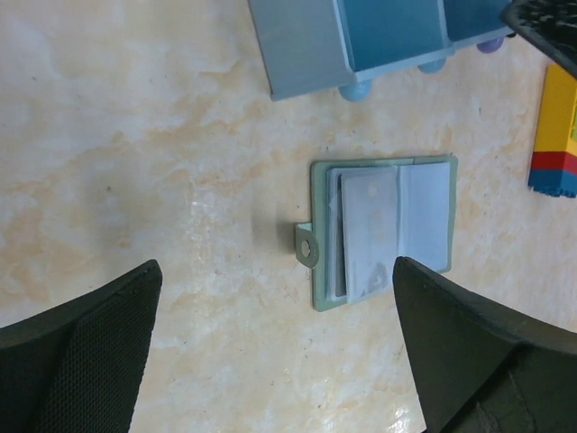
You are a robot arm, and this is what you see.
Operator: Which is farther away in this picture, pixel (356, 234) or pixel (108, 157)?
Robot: pixel (356, 234)
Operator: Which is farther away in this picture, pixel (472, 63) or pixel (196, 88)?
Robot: pixel (472, 63)
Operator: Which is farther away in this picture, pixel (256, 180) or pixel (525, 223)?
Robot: pixel (525, 223)
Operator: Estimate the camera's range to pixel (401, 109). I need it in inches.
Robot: 12.1
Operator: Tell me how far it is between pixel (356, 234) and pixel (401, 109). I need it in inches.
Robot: 4.4
